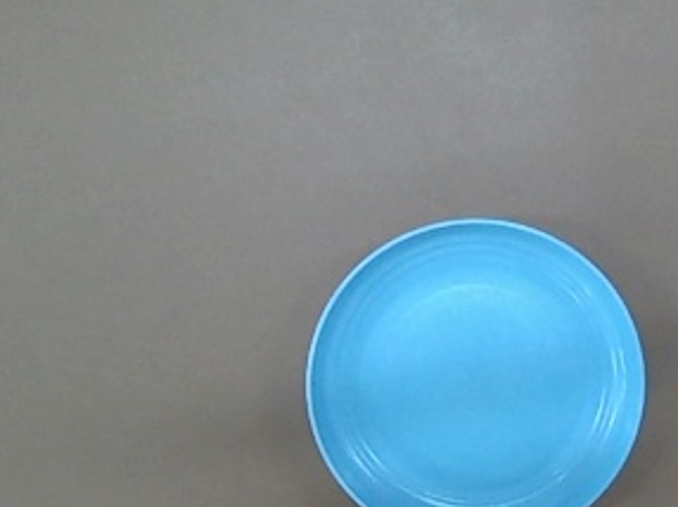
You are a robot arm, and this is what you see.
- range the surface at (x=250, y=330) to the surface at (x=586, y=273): 20 cm
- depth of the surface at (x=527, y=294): 54 cm
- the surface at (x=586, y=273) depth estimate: 52 cm
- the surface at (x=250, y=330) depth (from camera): 56 cm
